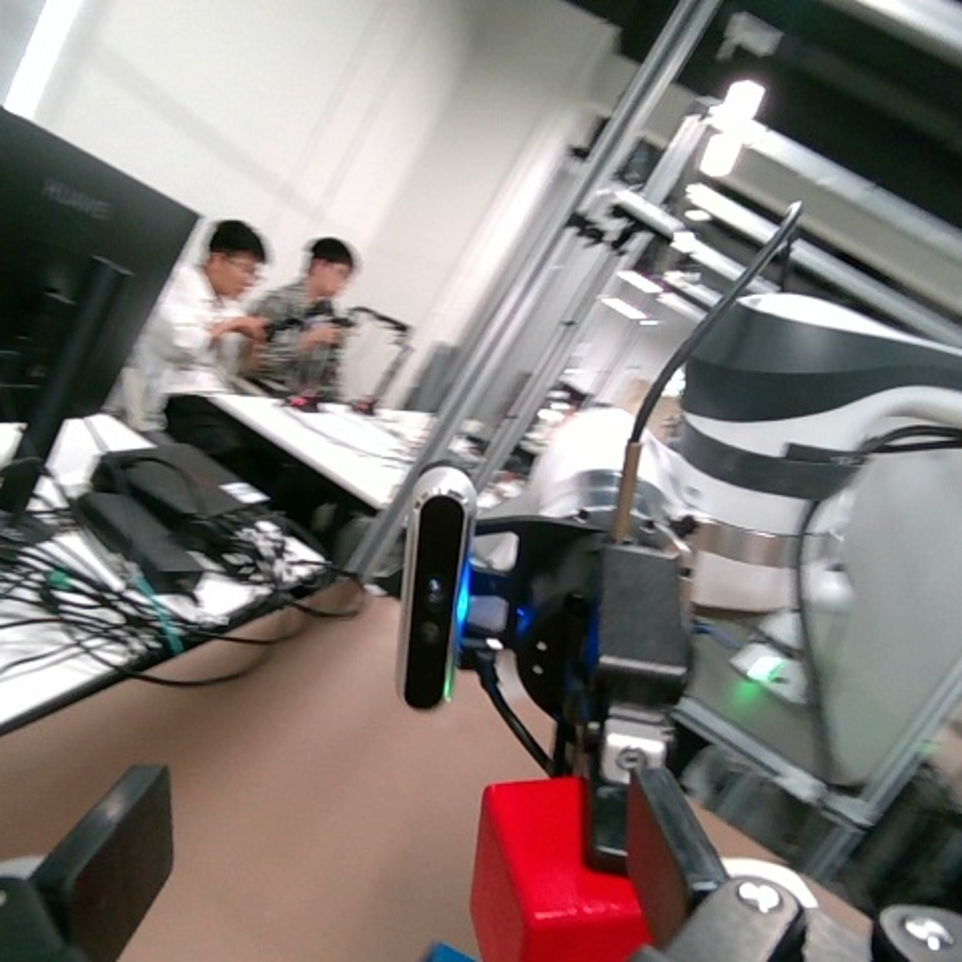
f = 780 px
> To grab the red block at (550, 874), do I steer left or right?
The answer is right.
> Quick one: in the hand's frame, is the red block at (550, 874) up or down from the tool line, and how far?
The gripper should go 62 millimeters down.
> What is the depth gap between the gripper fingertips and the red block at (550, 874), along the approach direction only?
68 millimeters along the approach axis.
